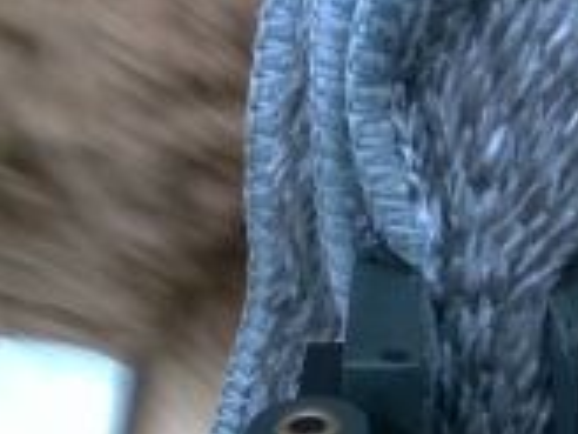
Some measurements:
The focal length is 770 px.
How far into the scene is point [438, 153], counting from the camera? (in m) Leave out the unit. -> 0.091
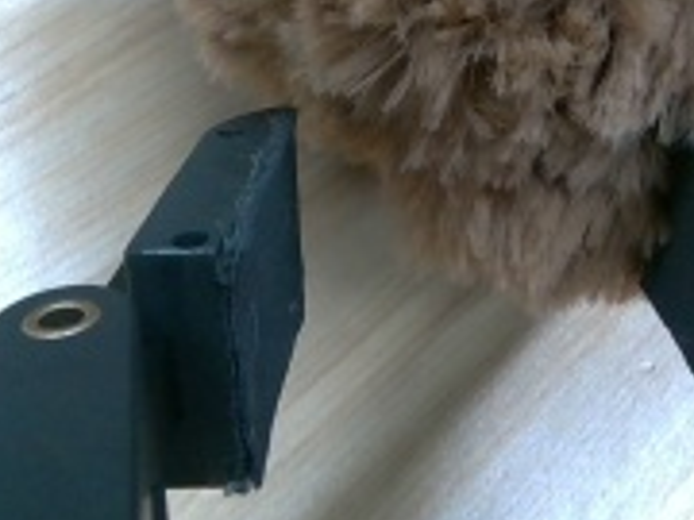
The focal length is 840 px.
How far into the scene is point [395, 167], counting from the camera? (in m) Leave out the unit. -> 0.106
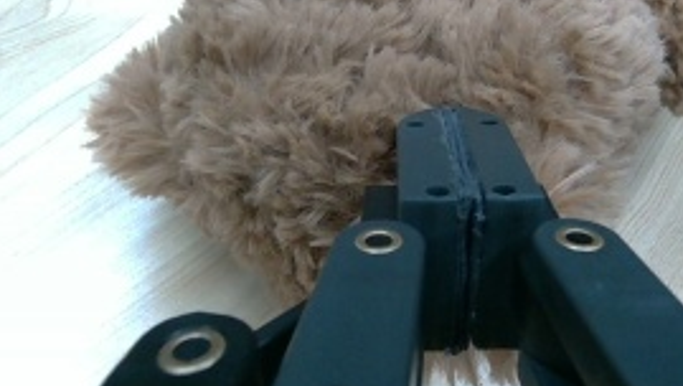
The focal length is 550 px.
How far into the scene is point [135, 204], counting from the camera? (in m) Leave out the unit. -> 0.197
